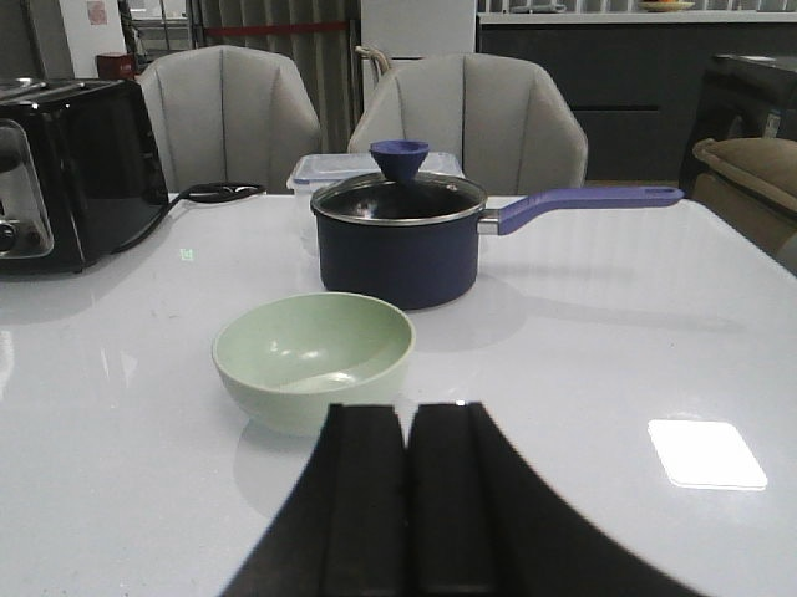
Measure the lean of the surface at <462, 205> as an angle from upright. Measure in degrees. Approximately 86 deg.
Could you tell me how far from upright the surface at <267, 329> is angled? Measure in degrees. Approximately 8 deg.
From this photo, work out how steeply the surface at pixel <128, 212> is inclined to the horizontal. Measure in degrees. Approximately 88 deg.
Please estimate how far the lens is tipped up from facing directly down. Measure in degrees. Approximately 65 deg.
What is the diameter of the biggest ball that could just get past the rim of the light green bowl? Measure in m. Approximately 0.132 metres.
